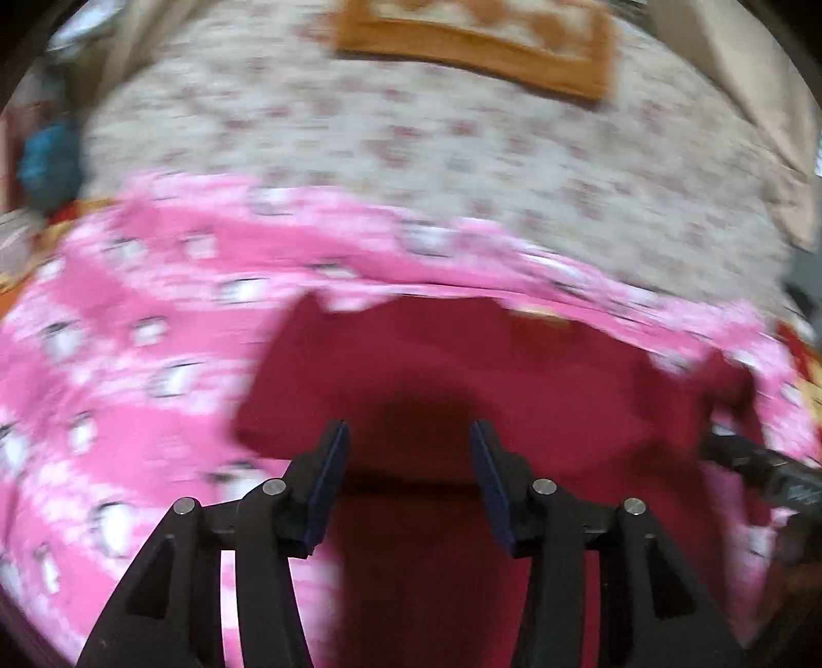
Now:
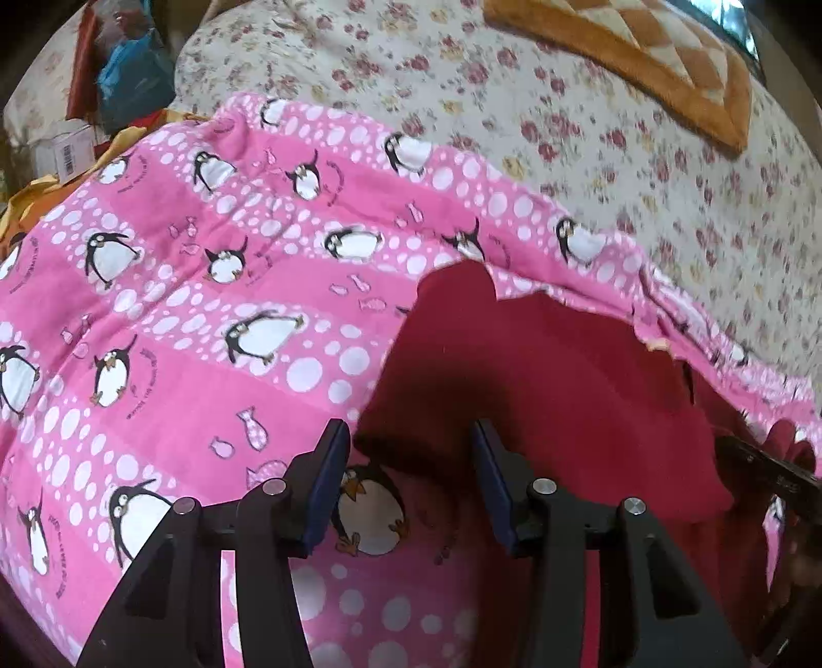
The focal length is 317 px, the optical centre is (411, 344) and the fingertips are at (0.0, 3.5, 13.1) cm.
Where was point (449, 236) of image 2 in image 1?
[320, 264]
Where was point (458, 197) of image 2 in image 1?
[321, 228]
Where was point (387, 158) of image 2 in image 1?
[258, 209]
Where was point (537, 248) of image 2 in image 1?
[394, 254]
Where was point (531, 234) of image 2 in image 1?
[387, 243]
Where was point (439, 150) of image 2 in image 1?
[297, 192]
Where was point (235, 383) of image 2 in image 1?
[165, 419]
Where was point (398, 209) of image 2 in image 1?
[275, 251]
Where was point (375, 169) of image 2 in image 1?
[251, 221]
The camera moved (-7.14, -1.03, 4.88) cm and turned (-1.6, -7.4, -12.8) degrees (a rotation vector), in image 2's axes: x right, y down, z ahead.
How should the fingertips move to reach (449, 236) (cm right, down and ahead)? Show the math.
In image 1: (320, 264)
Lens distortion: too large to triangulate
Estimated depth ~ 30.4 cm
Right of the camera ~ 3.9 cm
Down from the camera ~ -10.9 cm
From the fingertips = (right, down, depth) - fingertips = (3.9, -10.9, 30.4) - (0.0, 3.5, 13.1) = (3.9, -14.4, 17.3) cm
Between the fingers? no
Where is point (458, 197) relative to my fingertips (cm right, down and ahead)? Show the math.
In image 1: (321, 228)
Lens distortion: too large to triangulate
Estimated depth ~ 28.2 cm
Right of the camera ~ 4.6 cm
Down from the camera ~ -14.4 cm
From the fingertips = (right, down, depth) - fingertips = (4.6, -14.4, 28.2) - (0.0, 3.5, 13.1) = (4.6, -17.9, 15.1) cm
Between the fingers? no
